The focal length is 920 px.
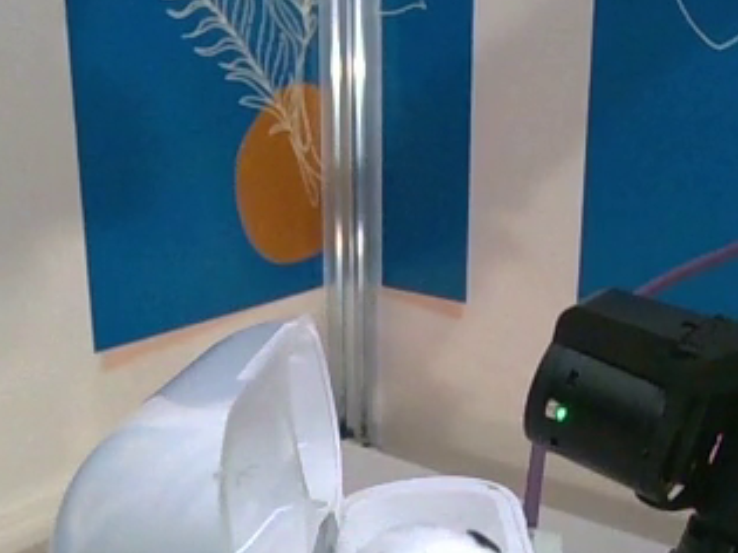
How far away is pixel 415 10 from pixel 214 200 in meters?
0.243

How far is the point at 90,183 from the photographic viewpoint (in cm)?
68.0

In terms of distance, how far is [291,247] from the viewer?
85.1cm

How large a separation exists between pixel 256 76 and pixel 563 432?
52.1 centimetres

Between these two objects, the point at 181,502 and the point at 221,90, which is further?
the point at 221,90

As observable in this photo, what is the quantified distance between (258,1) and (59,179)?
0.236m

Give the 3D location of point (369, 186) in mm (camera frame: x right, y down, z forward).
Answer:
(1, -85, 868)

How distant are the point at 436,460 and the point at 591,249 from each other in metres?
0.275

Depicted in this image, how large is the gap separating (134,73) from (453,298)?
337mm

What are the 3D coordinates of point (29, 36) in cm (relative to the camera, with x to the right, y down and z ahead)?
(-22.6, -16.0, 62.7)

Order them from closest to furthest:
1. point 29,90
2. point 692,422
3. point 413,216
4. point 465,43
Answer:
point 692,422, point 29,90, point 465,43, point 413,216

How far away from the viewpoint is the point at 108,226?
2.286ft

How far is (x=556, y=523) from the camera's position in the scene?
69.4 centimetres

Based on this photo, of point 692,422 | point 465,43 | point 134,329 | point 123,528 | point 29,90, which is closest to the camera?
point 123,528

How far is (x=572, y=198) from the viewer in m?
0.743

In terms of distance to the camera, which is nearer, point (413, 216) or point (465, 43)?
point (465, 43)

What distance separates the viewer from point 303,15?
2.688 feet

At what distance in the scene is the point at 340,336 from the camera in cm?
90.6

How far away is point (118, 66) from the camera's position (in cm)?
68.2

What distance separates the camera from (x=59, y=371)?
68.4 centimetres

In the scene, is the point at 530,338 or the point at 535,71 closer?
the point at 535,71

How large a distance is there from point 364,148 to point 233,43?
0.529ft

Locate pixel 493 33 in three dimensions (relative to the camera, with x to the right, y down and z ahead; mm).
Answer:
(104, -202, 763)
